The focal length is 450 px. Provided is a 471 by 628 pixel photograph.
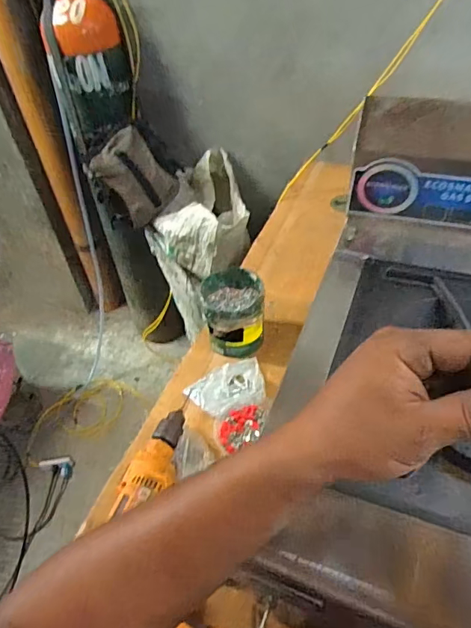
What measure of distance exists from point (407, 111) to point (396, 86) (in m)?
0.631

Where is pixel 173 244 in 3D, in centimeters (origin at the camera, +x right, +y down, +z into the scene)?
(-18.3, -20.7, 134.7)

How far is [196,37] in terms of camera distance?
1263 mm

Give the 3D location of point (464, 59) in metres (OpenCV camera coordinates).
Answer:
(0.513, -0.570, 1.019)

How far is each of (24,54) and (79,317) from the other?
1.069 metres

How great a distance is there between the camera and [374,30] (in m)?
1.079

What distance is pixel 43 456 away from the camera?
1.640 meters

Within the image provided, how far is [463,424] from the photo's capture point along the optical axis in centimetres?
22.7

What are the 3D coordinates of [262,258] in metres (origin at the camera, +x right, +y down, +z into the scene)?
(0.061, -0.129, 1.054)

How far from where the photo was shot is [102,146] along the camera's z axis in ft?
4.233

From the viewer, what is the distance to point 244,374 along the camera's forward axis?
78.1cm

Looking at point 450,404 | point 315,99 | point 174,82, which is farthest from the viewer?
point 174,82

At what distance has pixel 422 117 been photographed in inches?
19.98

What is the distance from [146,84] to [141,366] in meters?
1.030

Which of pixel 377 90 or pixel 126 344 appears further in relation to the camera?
pixel 126 344

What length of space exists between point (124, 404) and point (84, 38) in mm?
1243

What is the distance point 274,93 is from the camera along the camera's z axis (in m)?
1.282

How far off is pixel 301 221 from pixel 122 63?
0.668 m

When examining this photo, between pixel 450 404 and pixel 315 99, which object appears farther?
pixel 315 99

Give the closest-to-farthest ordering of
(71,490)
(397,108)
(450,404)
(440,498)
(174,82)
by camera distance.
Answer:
(450,404)
(440,498)
(397,108)
(174,82)
(71,490)

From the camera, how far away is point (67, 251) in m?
1.907

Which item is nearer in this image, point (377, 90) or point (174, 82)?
point (377, 90)

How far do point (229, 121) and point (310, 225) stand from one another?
481 mm
